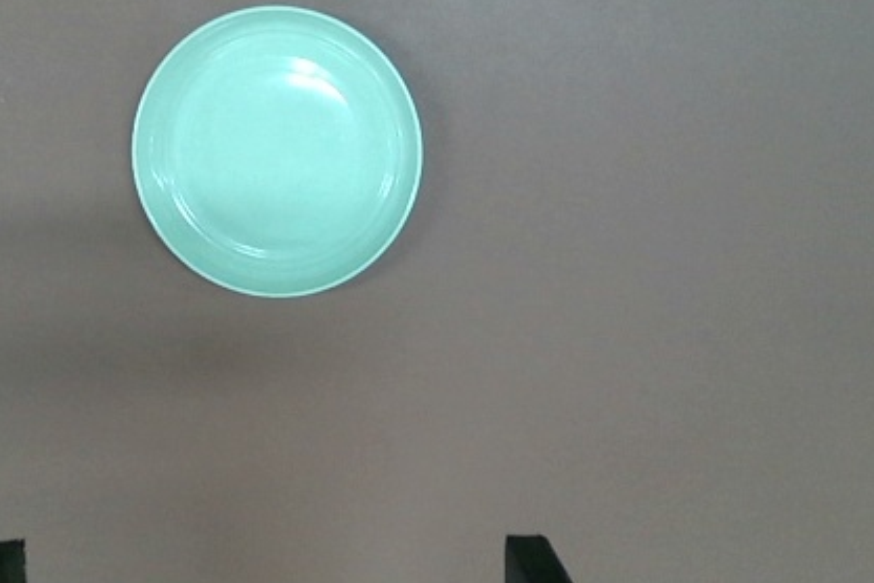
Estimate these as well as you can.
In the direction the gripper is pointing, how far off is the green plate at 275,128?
around 0.421 m
